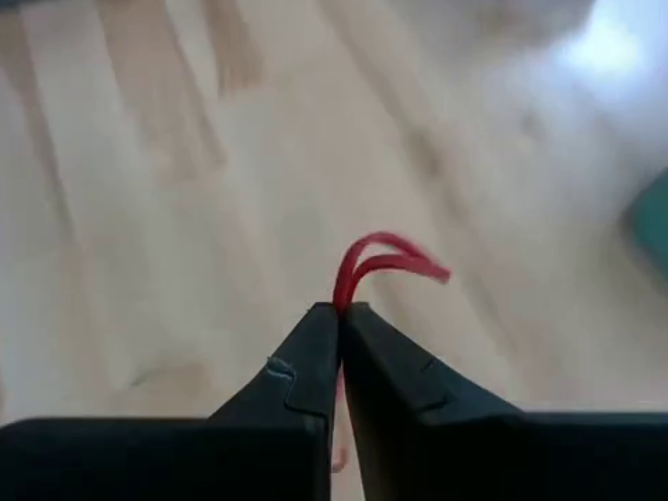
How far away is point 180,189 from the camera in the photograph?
0.235 meters

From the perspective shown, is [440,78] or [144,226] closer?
[144,226]

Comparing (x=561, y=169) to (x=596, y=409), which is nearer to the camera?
(x=596, y=409)

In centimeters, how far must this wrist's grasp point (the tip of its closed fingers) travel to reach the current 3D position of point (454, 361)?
12.2

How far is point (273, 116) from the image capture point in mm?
256

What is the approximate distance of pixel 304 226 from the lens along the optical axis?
0.233 m

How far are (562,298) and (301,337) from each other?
0.617 ft

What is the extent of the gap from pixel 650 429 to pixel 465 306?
192 millimetres

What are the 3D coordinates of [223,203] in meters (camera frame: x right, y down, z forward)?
(-0.058, -0.024, 0.234)

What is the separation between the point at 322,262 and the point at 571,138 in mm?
162

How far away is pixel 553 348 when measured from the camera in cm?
22.0

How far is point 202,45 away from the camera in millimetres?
272

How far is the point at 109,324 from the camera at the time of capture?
20.7 cm

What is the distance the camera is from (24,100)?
0.248 m

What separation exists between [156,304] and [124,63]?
15.3 cm

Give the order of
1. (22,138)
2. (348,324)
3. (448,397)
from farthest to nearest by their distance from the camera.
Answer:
(22,138), (348,324), (448,397)

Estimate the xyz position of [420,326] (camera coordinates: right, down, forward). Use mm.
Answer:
(41, 36, 219)

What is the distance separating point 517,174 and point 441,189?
4.4 cm

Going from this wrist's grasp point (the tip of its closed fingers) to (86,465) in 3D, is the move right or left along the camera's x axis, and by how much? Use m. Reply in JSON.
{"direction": "left", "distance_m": 0.021}

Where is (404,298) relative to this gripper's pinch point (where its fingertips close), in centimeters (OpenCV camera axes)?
(3.1, 0.5, 11.4)

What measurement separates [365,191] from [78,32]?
206mm

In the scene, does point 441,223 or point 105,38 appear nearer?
point 441,223

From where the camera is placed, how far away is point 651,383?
21.8 cm

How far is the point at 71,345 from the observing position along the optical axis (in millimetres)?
202

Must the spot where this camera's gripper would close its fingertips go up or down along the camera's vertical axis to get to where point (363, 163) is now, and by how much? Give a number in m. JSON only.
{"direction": "up", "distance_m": 0.065}

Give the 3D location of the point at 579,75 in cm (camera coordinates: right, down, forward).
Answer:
(14.9, -10.6, 28.3)

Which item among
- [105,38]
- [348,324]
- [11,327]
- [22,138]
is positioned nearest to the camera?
[348,324]
